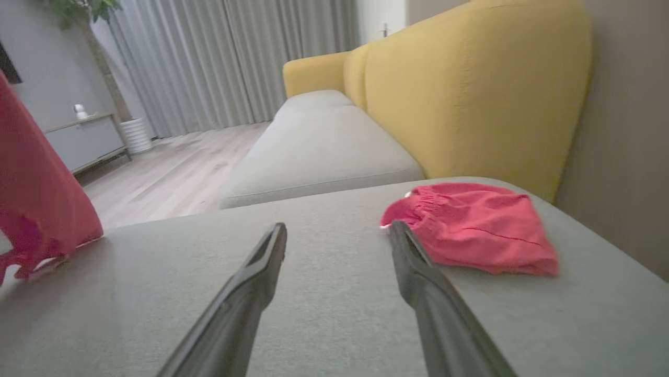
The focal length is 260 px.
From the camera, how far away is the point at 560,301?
234 millimetres

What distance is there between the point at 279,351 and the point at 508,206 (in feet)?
0.957

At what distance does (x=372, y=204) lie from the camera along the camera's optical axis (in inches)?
16.74

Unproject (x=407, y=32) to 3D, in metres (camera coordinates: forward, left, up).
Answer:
(0.819, -0.235, 0.571)

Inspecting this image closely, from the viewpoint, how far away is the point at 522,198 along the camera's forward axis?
0.982 ft

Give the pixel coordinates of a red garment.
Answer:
(37, 199)

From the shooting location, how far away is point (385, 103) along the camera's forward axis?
1.067 m

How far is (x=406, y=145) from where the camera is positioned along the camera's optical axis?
0.826 m

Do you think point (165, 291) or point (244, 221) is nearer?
point (165, 291)

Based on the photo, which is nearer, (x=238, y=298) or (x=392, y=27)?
(x=238, y=298)

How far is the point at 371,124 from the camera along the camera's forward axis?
1027mm

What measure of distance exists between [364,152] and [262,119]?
10.980ft

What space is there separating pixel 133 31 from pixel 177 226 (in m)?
4.119

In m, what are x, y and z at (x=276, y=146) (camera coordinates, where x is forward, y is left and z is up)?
(0.883, 0.200, 0.215)

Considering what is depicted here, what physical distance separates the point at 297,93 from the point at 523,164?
8.373 ft

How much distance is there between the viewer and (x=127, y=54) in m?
3.188

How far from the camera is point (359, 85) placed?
1.635m

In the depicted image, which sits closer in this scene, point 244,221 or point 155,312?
point 155,312
